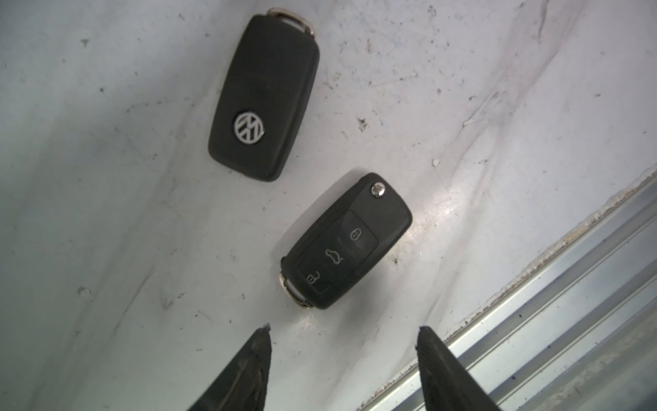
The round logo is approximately twelve millimetres in width.
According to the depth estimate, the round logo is ninety-four millimetres from the camera.
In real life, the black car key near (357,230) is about seventy-one millimetres long.
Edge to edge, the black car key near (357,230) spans thirty-one millimetres.
